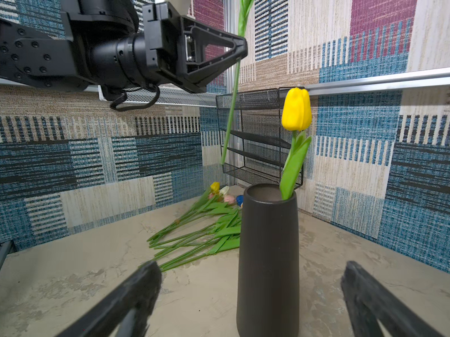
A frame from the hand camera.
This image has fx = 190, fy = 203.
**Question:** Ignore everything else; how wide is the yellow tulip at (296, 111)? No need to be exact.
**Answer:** 3 cm

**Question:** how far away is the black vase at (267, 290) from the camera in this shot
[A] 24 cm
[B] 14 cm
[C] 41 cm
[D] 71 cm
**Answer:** [A] 24 cm

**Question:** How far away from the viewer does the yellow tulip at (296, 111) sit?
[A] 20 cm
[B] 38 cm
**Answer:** [A] 20 cm

